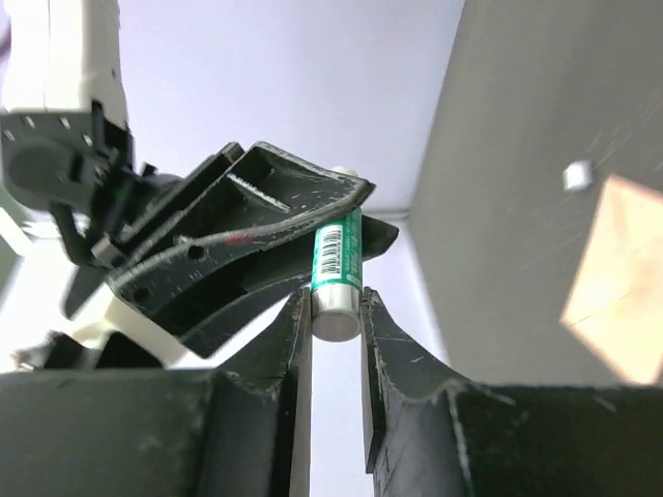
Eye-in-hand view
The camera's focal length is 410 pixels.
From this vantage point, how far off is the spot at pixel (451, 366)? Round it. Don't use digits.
Seventy-eight centimetres.
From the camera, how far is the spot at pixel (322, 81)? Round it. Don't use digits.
Seventy-nine centimetres.
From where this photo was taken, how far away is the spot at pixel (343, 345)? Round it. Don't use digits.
Eighty-six centimetres.
